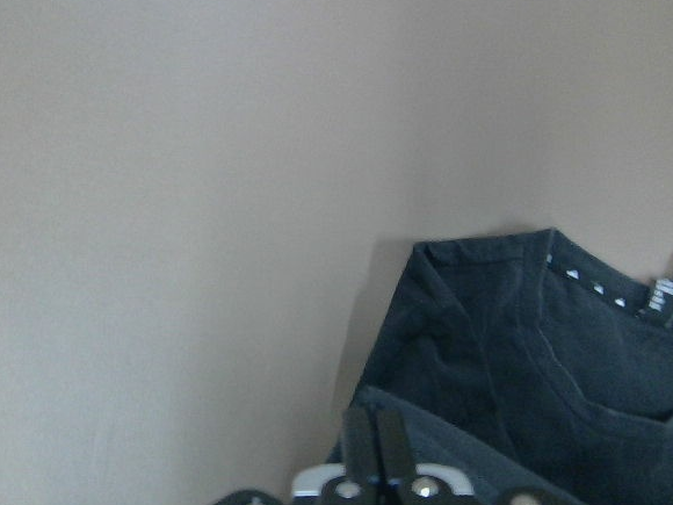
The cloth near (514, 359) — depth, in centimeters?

33.5 cm

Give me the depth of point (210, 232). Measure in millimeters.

309 mm

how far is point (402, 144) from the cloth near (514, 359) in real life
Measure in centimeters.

15.0 cm

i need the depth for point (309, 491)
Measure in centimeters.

11.7 cm

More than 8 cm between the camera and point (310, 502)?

Yes

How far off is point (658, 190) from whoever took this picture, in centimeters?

37.5 cm

